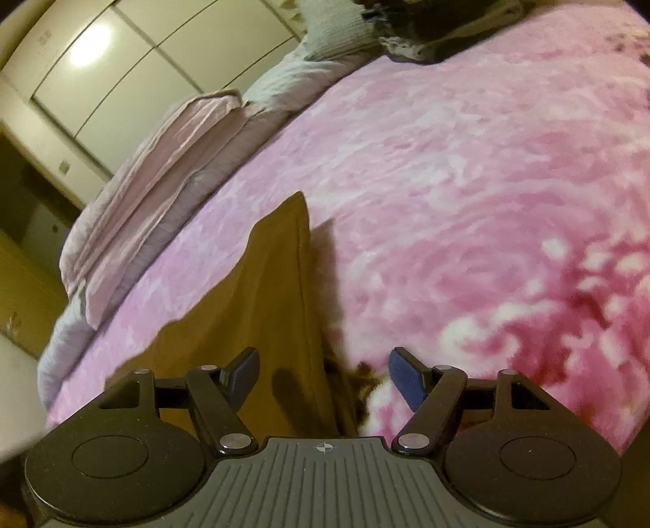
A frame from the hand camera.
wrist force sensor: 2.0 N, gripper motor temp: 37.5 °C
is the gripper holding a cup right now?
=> no, there's no cup in the gripper.
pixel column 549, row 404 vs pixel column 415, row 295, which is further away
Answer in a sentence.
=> Measured from the camera, the farther of pixel column 549, row 404 and pixel column 415, row 295 is pixel column 415, row 295.
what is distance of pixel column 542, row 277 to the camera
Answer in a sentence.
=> The range from the camera to pixel column 542, row 277 is 15.2 cm.
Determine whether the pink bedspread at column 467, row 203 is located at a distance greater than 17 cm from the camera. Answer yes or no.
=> yes
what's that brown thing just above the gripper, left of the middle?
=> it's a piece of brown cloth draped over the edge of the bed.
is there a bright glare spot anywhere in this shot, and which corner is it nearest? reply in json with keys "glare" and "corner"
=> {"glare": true, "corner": "top left"}
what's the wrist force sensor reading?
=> the wrist force sensor reads 2.0 N.
